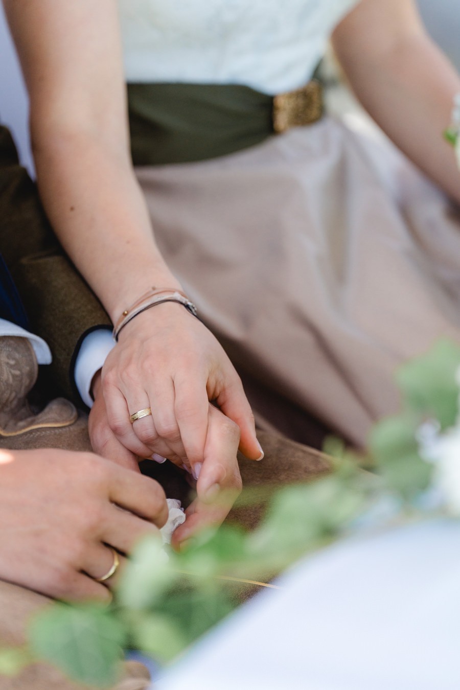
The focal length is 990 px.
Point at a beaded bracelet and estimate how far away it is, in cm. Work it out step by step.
Position in the image: (152, 302)
Edge pixels: (115, 323), (185, 294)
Span in pixels = √((185 - 115)² + (323 - 294)²) = 76 px
Real span ≈ 5.7 cm
Distance from the camera = focal length · real span / span in pixels = 990 · 5.7 / 76 = 74.2 cm
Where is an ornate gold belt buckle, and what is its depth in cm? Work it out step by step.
Position in the image: (298, 107)
Edge pixels: (273, 124), (322, 90)
Span in pixels = √((322 - 273)² + (124 - 90)²) = 60 px
Real span ≈ 6.3 cm
Distance from the camera = focal length · real span / span in pixels = 990 · 6.3 / 60 = 104.0 cm
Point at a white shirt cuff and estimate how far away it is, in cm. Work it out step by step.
Position in the image: (91, 361)
Edge pixels: (81, 398), (101, 328)
Span in pixels = √((101 - 81)² + (398 - 328)²) = 73 px
Real span ≈ 5.7 cm
Distance from the camera = focal length · real span / span in pixels = 990 · 5.7 / 73 = 77.3 cm
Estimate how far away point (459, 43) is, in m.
1.37
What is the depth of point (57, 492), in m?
0.58
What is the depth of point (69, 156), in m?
0.82
